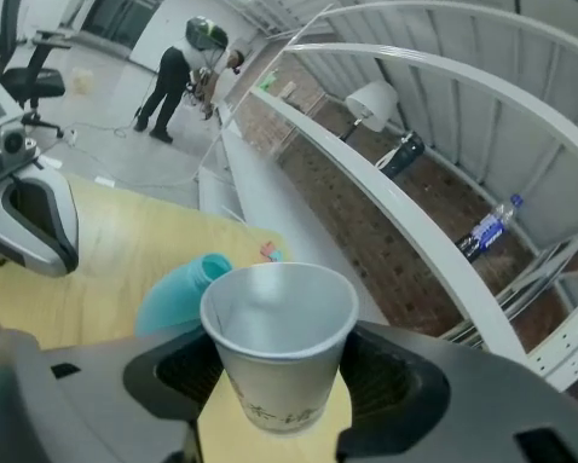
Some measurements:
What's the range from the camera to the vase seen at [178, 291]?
10.5cm
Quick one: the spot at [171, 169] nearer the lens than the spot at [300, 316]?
no
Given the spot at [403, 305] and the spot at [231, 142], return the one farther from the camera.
the spot at [231, 142]
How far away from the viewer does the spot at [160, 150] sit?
165.8cm
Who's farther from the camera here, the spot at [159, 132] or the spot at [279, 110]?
the spot at [159, 132]
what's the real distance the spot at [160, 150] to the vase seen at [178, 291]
225.6cm
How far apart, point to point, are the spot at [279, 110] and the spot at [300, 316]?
96.8cm
